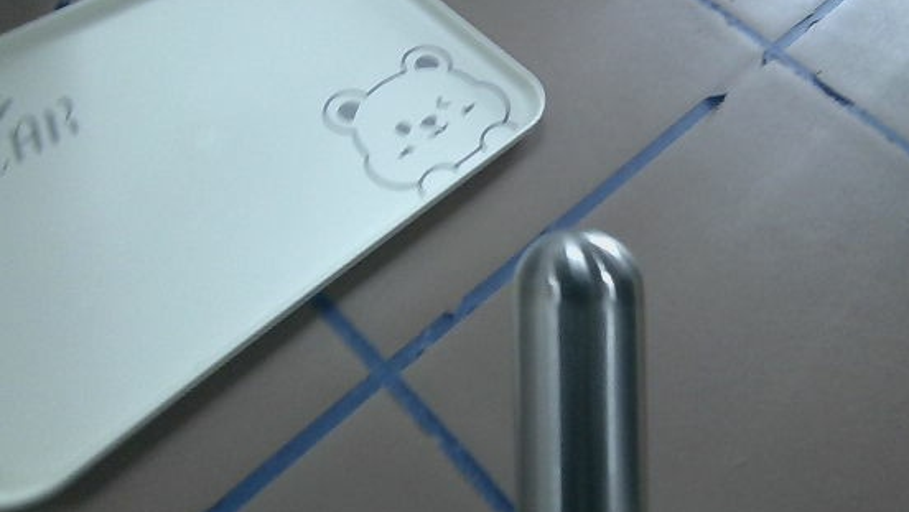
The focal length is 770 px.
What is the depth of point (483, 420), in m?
0.397
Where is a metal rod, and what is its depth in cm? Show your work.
Pixel: (580, 326)
Endpoints: (517, 403), (640, 401)
Apparent size = sqrt((640 - 517)**2 + (403 - 401)**2) = 123 px
Physical size ~ 1.8 cm
Depth = focal length * physical size / apparent size = 770 * 1.8 / 123 = 11.3 cm
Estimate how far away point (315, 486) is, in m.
0.365
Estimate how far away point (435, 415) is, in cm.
39.5
